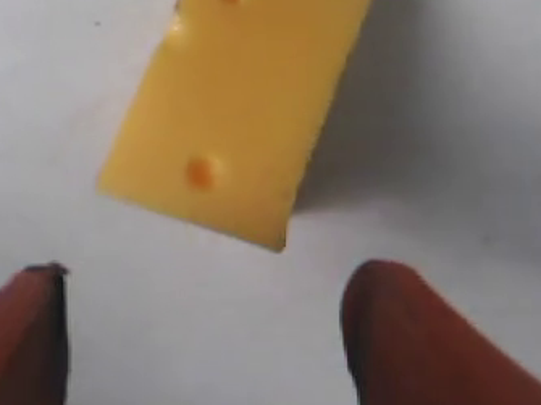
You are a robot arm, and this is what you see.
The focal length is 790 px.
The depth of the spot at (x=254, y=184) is 129 mm.
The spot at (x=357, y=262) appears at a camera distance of 178 mm.
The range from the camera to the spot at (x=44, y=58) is 168 mm.
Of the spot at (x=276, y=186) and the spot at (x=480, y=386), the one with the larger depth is the spot at (x=276, y=186).
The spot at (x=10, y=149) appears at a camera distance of 177 mm.
